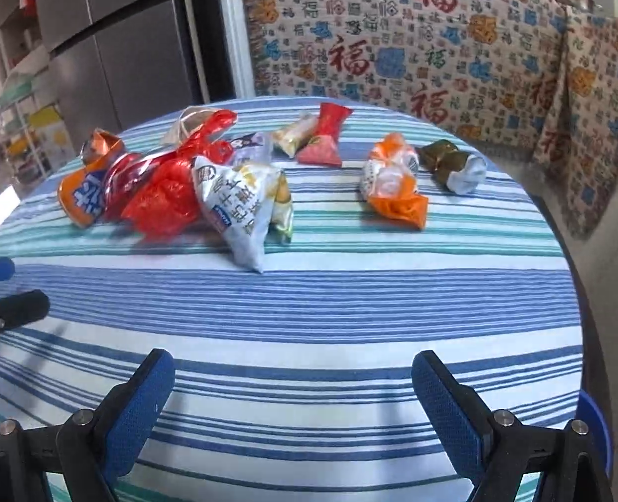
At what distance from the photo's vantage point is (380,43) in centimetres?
70.2

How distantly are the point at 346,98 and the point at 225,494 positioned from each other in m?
0.96

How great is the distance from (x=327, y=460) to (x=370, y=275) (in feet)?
0.37

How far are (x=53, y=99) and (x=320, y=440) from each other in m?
1.78

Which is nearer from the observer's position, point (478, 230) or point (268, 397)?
point (268, 397)

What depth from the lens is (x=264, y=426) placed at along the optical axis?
0.400 feet

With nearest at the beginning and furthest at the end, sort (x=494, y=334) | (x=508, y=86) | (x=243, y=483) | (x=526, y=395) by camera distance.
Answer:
(x=243, y=483) < (x=526, y=395) < (x=494, y=334) < (x=508, y=86)

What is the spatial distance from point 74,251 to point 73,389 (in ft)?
0.47

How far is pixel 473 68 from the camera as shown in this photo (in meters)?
0.67

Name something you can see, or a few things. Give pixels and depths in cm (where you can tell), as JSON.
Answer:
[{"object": "brown-and-silver wrapper", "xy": [455, 165], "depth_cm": 24.6}, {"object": "white snack bag", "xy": [244, 208], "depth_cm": 17.1}, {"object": "blue basket", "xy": [596, 426]}, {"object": "patterned cloth", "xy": [418, 49], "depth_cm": 68.4}, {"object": "red wrapper", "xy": [326, 138], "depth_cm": 28.5}, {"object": "orange wrapper", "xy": [393, 183], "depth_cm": 20.9}]

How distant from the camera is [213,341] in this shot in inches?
6.11

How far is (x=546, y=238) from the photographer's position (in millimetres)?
213

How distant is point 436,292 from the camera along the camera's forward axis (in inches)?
6.93

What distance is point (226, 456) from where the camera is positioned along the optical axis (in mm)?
111

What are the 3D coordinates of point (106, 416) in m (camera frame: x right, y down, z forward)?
(-0.056, 0.045, 0.062)

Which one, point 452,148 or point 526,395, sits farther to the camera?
point 452,148

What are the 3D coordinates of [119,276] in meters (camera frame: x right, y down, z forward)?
(-0.138, 0.017, 0.192)

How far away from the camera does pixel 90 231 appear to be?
0.768 ft
